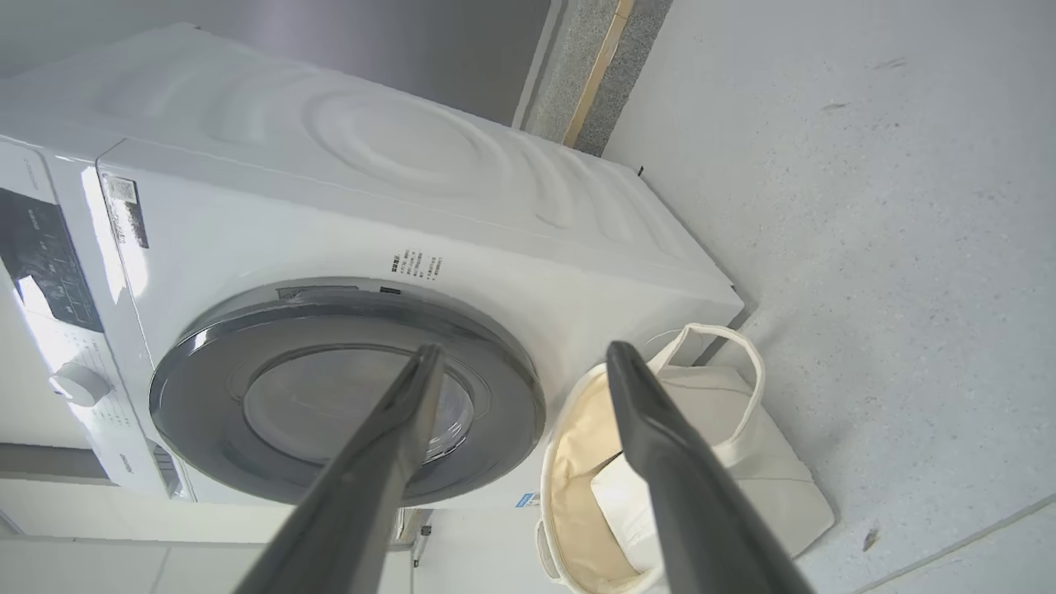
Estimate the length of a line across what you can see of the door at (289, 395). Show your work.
True size ≈ 44.6 cm
Opposite edges: (150, 395), (542, 395)
Apparent size = 542 - 150 = 392 px
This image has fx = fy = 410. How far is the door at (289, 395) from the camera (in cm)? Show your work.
Distance = focal length * true size / apparent size = 410 * 44.6 / 392 = 46.6 cm
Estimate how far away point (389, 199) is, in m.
0.41
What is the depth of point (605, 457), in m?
0.63
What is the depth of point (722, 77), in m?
0.71
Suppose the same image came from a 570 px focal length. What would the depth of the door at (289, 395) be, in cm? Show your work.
Distance = focal length * true size / apparent size = 570 * 44.6 / 392 = 64.9 cm
